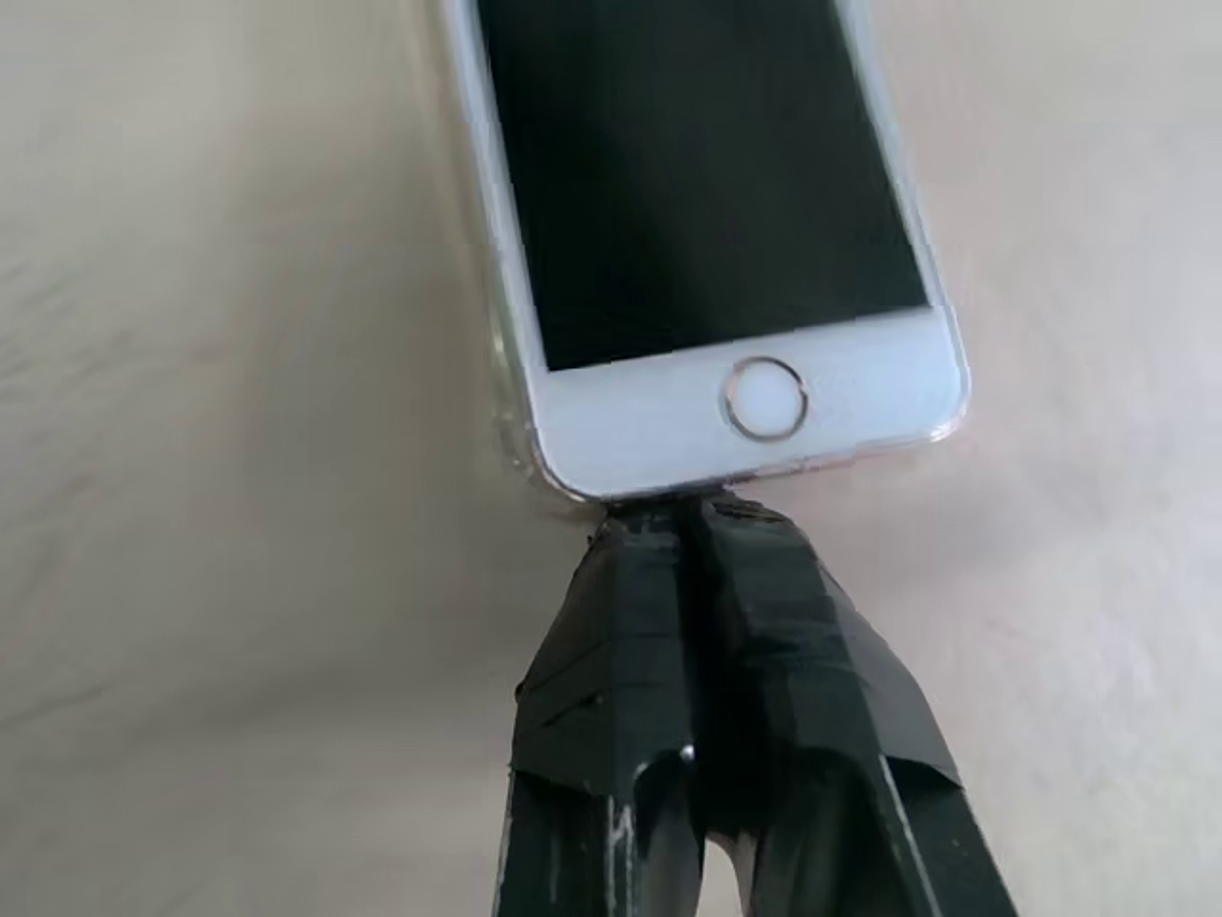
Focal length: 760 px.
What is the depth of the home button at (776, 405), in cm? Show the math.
Real size ≈ 1.1 cm
Edges: (728, 381), (803, 419)
Size in pixels = √((803 - 728)² + (419 - 381)²) = 84 px
Depth = focal length × real size / size in pixels = 760 × 1.1 / 84 = 10.0 cm
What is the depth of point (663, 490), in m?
0.09
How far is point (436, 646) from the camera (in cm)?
9.6
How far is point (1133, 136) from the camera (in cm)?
13.4
